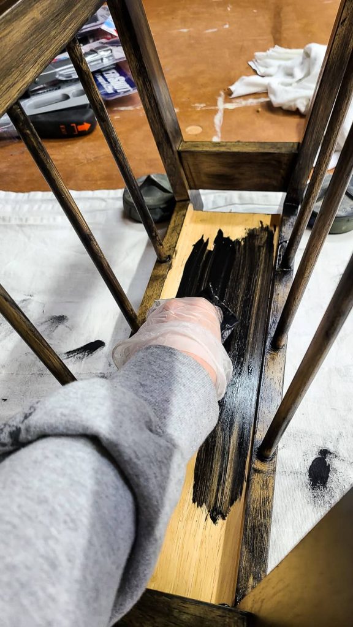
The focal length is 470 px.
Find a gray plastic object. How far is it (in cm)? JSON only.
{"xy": [152, 198], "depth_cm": 82.9}
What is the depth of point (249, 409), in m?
0.538
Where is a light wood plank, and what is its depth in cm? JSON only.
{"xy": [189, 524], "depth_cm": 48.0}
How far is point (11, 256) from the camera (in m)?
0.850
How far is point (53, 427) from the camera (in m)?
0.271
